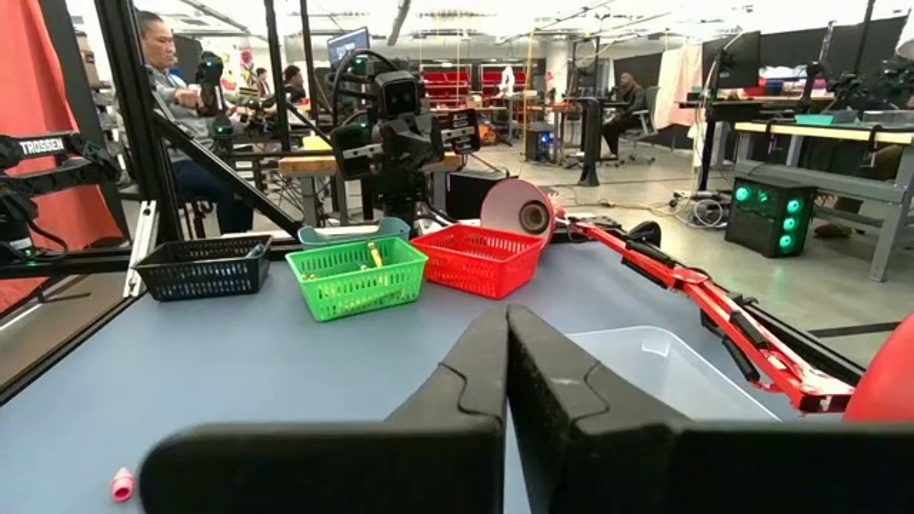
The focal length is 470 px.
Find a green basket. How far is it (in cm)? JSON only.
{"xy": [354, 276], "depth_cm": 51.9}
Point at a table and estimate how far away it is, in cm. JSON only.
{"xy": [357, 364], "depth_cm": 44.5}
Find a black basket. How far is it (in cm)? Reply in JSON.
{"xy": [207, 267], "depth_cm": 58.2}
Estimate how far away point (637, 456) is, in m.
0.044
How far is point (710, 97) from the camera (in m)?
3.437
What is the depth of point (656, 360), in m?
0.355
